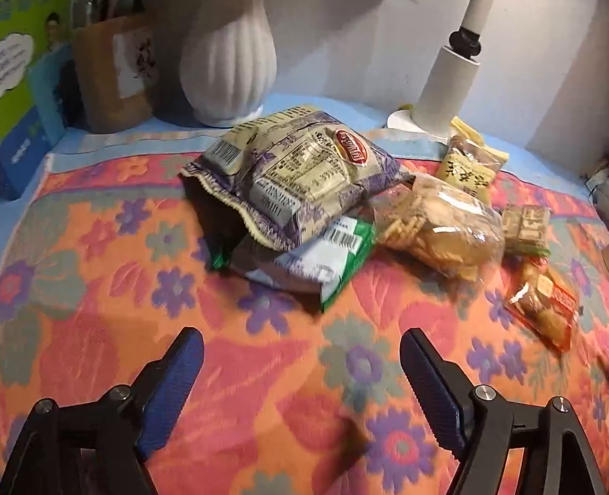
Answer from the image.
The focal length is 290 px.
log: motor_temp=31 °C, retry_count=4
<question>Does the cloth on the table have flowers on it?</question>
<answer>Yes, it has a floral pattern.</answer>
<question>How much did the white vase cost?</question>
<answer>The photo can't show that.</answer>
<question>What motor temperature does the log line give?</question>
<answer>31 °C</answer>
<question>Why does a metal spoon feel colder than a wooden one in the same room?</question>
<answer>Metal conducts heat away from your hand faster than wood does.</answer>
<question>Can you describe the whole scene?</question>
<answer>Several packaged snacks lie on a table covered with a bright floral cloth. Behind them are a white ribbed vase, a brown container and a white stand against a pale wall. Two dark gripper fingers reach in from the bottom of the view.</answer>
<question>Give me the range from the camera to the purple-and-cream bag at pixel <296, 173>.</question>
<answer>Roughly 0.151 m.</answer>
